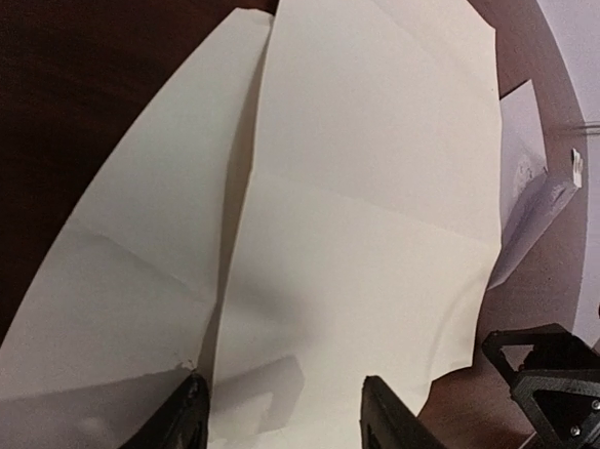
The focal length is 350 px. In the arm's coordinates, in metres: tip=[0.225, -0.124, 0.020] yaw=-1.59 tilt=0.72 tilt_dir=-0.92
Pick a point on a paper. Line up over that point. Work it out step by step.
Paper: pixel (115, 311)
Where the gripper would land: (259, 375)
Gap right in the picture ≈ -0.044 m
Gap up in the picture ≈ 0.028 m
Picture right, in the arm's axes = (cos(yaw), sin(yaw)) = (cos(-1.59), sin(-1.59)) = (-0.019, -1.000)
Picture up, in the arm's axes = (-sin(yaw), cos(yaw)) = (1.000, -0.019)
Move = gap right * picture right + gap up * picture up = -0.044 * (-0.019, -1.000) + 0.028 * (1.000, -0.019) = (0.029, 0.043) m
Target = tip + move = (0.225, -0.124) + (0.029, 0.043) = (0.254, -0.081) m
Length of the move = sqrt(0.029^2 + 0.043^2) = 0.052 m
Lined up to begin with (within 0.02 m)? 0.052 >= 0.02, so no
